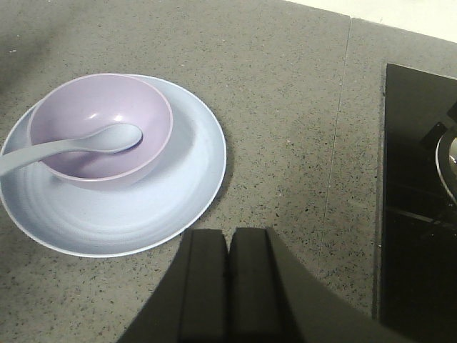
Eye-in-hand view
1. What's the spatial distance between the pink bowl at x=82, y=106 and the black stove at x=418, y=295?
387 mm
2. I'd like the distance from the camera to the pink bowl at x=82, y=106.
385 mm
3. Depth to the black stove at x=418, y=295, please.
334 mm
